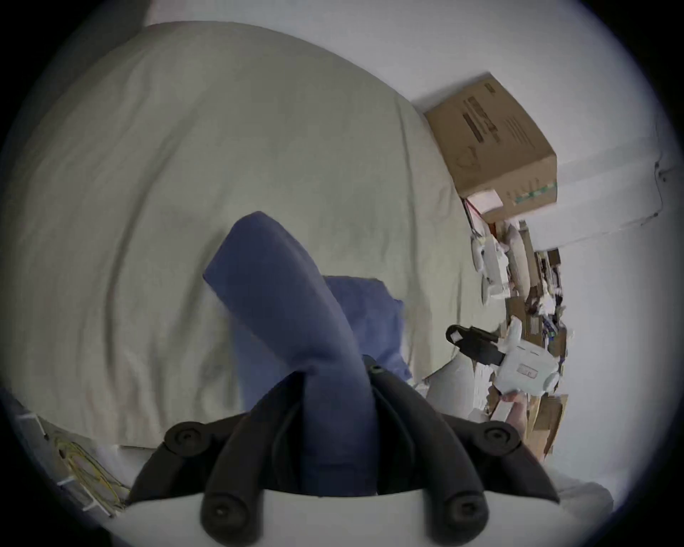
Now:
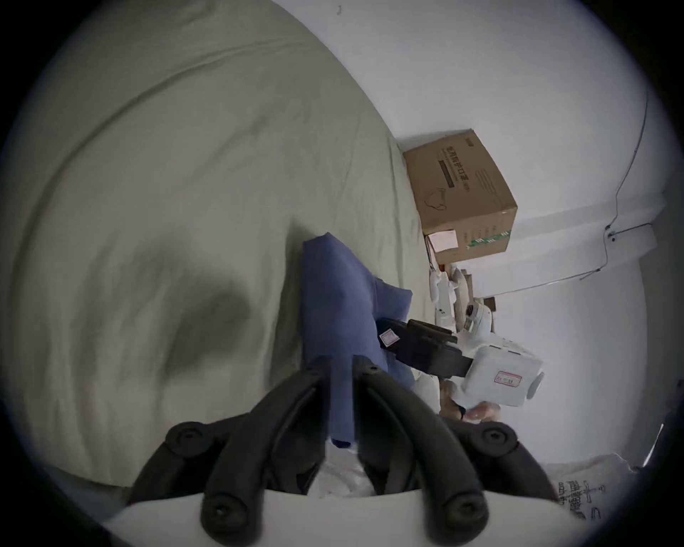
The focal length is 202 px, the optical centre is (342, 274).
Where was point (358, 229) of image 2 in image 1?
[349, 239]
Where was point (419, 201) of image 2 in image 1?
[450, 163]
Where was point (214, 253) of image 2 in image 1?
[214, 314]
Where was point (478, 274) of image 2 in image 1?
[535, 226]
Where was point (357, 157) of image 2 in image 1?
[346, 156]
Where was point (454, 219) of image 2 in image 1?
[490, 178]
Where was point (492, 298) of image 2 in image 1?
[555, 250]
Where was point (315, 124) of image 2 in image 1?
[284, 150]
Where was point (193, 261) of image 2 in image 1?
[204, 323]
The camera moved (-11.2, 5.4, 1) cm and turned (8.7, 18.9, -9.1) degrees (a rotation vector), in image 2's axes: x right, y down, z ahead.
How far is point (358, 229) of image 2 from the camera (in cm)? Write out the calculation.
Same point in image 1: (349, 239)
Lens distortion: small
With the camera's turn undone = (349, 239) rotated by (-8.7, -18.9, 9.1) degrees = (284, 266)
Parallax in x = 284 − 358 = -74 px
Pixels from centre = 284 − 342 = -58 px
Depth = (focal length × move right − pixels from centre × move ahead) ÷ parallax = (202 × (-11.2) − (-58) × 1) ÷ (-74) = (-2262.4 − (-58)) ÷ (-74) = -2204.4 ÷ (-74) = 29.8 cm
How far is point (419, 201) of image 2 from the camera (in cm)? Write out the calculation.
Same point in image 1: (450, 163)
Lens distortion: too large to triangulate
Estimated depth ≈ 94.9 cm
